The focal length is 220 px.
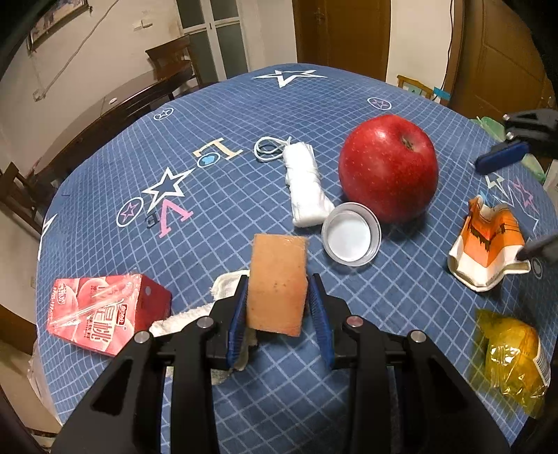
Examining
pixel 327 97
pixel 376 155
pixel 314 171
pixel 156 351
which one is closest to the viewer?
pixel 156 351

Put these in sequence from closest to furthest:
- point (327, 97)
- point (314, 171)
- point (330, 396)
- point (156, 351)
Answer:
point (156, 351)
point (330, 396)
point (314, 171)
point (327, 97)

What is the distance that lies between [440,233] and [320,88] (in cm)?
31.1

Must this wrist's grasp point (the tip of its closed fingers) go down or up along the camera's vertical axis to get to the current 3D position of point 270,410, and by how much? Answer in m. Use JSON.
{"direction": "down", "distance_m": 0.065}

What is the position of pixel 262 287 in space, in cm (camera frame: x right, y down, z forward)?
(-0.9, 2.7, 10.1)

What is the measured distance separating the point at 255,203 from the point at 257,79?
364mm

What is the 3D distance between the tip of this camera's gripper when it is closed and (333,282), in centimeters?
3.3

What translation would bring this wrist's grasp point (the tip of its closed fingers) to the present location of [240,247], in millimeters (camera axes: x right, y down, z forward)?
(-29, -24, 20)

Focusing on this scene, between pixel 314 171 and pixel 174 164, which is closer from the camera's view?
pixel 314 171

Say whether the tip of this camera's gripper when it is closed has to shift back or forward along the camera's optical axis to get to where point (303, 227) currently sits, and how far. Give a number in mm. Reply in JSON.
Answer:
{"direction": "forward", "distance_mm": 24}

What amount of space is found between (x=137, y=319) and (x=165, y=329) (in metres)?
0.020

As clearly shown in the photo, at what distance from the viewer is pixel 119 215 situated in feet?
0.608

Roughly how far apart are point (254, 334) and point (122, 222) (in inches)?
7.01

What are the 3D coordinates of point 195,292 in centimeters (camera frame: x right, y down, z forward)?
(-5.8, 4.1, 13.4)

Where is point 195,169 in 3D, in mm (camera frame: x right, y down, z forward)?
(-91, -66, 207)

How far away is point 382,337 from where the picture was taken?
0.066 metres

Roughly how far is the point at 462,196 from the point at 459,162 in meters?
0.066

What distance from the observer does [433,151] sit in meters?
0.113

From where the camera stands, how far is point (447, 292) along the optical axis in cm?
11.4

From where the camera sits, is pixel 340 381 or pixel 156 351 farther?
pixel 340 381

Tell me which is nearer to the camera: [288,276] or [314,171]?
[288,276]

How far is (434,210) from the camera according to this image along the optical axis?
0.501 feet

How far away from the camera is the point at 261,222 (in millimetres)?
161

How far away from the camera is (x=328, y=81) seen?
0.334m

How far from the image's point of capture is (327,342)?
0.069m

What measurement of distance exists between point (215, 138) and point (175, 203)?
10.7cm

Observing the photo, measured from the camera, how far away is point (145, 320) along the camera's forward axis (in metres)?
0.098
